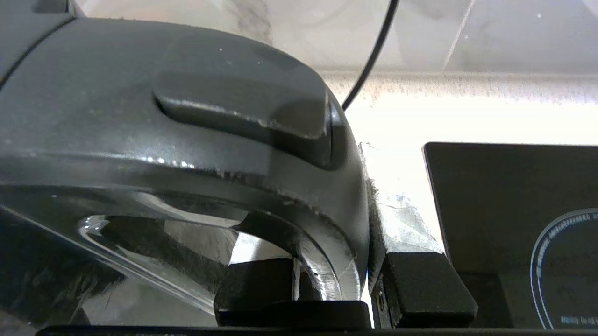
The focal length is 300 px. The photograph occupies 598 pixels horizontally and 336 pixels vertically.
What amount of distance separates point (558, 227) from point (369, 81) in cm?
26.0

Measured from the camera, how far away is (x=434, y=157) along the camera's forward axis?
13.65 inches

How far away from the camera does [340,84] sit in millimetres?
414

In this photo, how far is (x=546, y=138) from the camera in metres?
0.356

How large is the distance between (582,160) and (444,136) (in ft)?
0.490

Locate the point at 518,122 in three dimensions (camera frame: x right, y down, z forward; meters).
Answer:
(0.263, -0.059, 0.363)

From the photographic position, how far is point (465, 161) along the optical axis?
13.47 inches

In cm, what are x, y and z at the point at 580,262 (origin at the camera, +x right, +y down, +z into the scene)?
(26.2, 8.4, 28.2)

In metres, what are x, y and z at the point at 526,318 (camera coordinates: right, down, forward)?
(0.194, 0.125, 0.259)

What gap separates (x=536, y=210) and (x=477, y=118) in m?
0.122

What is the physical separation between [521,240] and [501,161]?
0.091m

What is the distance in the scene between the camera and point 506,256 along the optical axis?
0.287m

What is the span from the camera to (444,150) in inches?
13.76

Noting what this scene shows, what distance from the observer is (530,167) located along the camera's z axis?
33.5cm

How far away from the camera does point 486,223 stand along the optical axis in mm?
306

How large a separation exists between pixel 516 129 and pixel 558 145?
47 millimetres

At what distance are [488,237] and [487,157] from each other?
0.097 metres

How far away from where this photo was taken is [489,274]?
0.915ft
